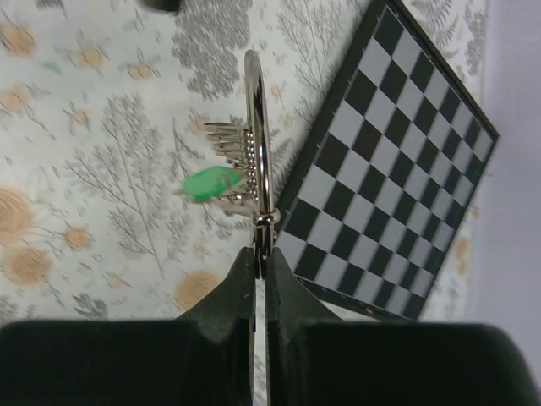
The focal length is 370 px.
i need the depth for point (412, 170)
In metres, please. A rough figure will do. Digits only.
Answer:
0.45
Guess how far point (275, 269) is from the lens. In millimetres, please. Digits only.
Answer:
113
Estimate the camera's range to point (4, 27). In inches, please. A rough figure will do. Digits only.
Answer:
9
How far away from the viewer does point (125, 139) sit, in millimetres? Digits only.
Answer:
279
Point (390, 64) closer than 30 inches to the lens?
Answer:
Yes.
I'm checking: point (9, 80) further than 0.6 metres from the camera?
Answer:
No.
